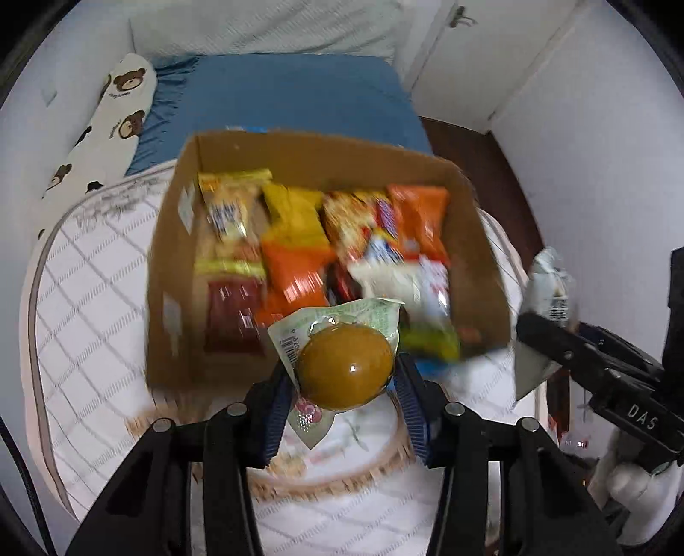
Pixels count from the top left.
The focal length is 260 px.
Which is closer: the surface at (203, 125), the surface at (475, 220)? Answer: Of the surface at (203, 125) and the surface at (475, 220), the lower depth value goes to the surface at (475, 220).
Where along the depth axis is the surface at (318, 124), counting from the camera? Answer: The distance from the camera to the surface at (318, 124) is 32.3 in.
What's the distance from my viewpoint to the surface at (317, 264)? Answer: The depth of the surface at (317, 264) is 10.9 in.
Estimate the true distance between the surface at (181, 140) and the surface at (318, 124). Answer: Measured in 3D, the distance from the surface at (181, 140) to the surface at (318, 124) is 20.0 in.
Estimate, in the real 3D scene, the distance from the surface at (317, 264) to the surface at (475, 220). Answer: The Euclidean distance from the surface at (317, 264) to the surface at (475, 220) measures 7.8 in.
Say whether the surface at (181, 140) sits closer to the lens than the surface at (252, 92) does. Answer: yep
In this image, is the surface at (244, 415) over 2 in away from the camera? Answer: yep
